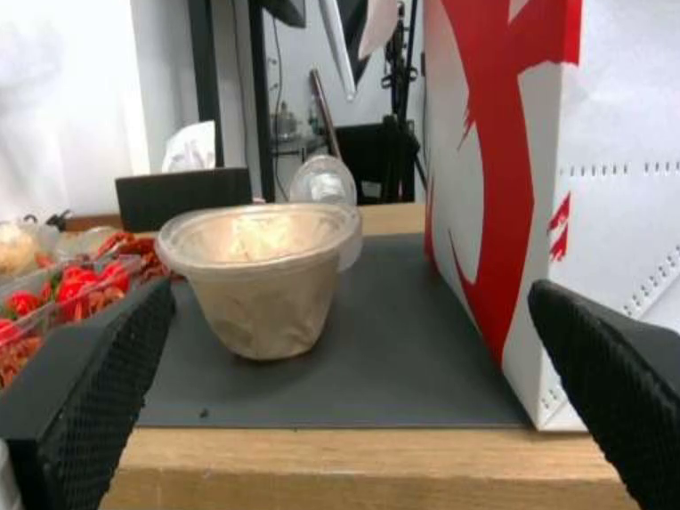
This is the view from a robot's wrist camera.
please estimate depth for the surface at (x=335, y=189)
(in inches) 19.7
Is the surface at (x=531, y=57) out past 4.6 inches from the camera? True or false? true
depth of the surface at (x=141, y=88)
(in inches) 33.8
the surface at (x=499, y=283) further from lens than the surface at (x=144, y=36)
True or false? false
